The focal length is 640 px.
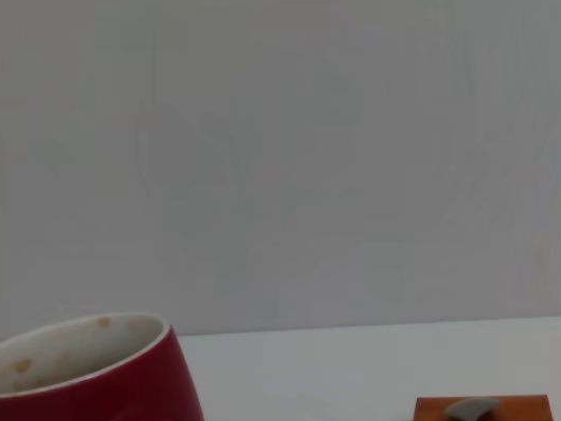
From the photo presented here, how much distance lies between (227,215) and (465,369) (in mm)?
199

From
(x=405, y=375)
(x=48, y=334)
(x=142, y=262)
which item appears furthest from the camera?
(x=142, y=262)

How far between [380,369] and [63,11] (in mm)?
326

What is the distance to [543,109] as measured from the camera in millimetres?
397

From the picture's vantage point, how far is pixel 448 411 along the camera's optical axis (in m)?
0.290

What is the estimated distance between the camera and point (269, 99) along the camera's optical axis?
43.7 centimetres

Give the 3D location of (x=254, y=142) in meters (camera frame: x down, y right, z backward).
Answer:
(-0.048, -0.018, -0.448)

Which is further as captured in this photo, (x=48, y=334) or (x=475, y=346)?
(x=475, y=346)

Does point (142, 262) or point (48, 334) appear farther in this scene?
point (142, 262)

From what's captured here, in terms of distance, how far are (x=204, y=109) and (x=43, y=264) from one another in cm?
19.4

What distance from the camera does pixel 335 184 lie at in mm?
442

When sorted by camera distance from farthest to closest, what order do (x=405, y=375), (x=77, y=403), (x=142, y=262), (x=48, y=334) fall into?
(x=142, y=262) > (x=405, y=375) > (x=48, y=334) > (x=77, y=403)

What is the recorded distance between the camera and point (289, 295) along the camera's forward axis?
0.474 metres

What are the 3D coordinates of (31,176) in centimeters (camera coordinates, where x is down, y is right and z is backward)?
(-2.6, -19.2, -50.4)

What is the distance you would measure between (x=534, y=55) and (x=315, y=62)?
13.7cm

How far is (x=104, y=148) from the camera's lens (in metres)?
0.480

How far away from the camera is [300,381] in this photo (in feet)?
1.282

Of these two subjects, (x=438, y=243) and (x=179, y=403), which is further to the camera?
(x=438, y=243)

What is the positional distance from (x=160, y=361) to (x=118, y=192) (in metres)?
0.278

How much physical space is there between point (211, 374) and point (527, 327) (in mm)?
212

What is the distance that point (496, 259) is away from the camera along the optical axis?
429mm

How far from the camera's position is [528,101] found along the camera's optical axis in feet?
1.304

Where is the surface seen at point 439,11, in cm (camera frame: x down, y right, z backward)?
(-12.4, 9.8, -39.5)
